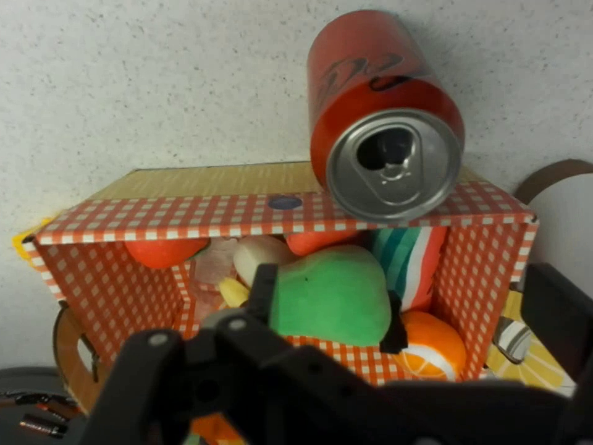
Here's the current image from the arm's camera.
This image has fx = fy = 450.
camera-to-point at (532, 213) distance - 221 millimetres.
the point at (592, 27) depth value - 255 millimetres.
the checked basket seen at (191, 218) depth value - 242 millimetres.
